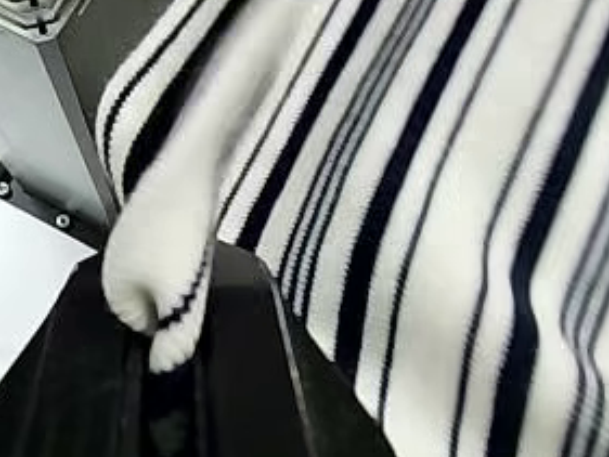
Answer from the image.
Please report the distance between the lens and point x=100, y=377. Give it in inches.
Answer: 2.4 inches.
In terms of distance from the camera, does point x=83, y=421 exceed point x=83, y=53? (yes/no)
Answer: No.
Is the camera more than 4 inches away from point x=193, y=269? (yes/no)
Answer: No.
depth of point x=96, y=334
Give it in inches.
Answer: 2.6 inches.
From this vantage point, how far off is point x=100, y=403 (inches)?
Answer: 2.3 inches.
